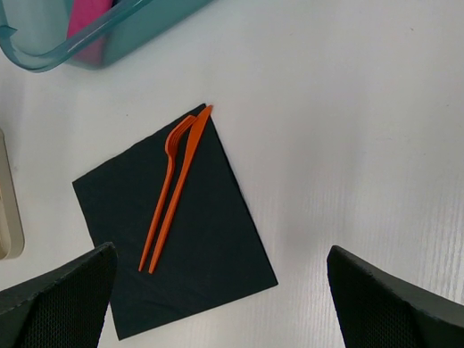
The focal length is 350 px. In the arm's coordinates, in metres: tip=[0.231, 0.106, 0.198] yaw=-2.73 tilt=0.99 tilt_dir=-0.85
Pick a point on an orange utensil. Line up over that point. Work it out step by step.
Orange utensil: pixel (173, 140)
Going straight down, the gripper lands at: (309, 235)
Error right in the image ≈ -0.137 m
Error up in the image ≈ 0.097 m
Image right, in the arm's axes = (cos(yaw), sin(yaw)) = (cos(-2.73), sin(-2.73)) = (-0.916, -0.400)
Image up, in the arm's axes = (-sin(yaw), cos(yaw)) = (0.400, -0.916)
Move = error right × image right + error up × image up = -0.137 × (-0.916, -0.400) + 0.097 × (0.400, -0.916) = (0.164, -0.034) m
Target = tip + move = (0.231, 0.106) + (0.164, -0.034) = (0.395, 0.072) m
Distance to move = √(0.164² + (-0.034)²) = 0.167 m
Lined up before moving (within 0.02 m)? 0.167 ≥ 0.02, so no
